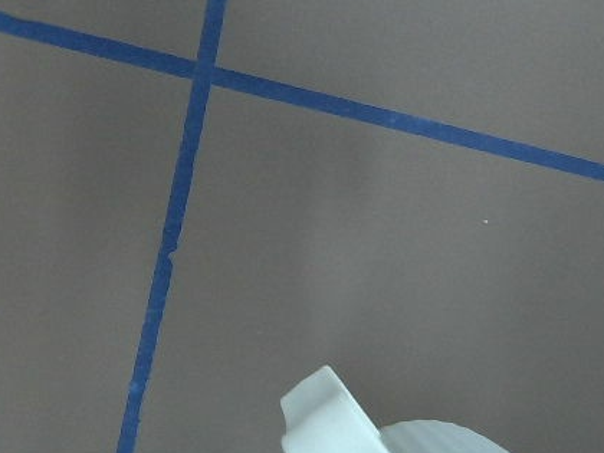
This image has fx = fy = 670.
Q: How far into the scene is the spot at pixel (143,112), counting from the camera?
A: 366 mm
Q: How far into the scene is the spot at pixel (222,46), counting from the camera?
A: 365 mm
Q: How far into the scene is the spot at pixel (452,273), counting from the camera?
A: 402 mm
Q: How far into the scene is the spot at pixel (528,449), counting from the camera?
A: 429 mm
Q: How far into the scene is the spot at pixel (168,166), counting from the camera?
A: 372 mm
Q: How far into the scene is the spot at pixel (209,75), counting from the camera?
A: 367 mm
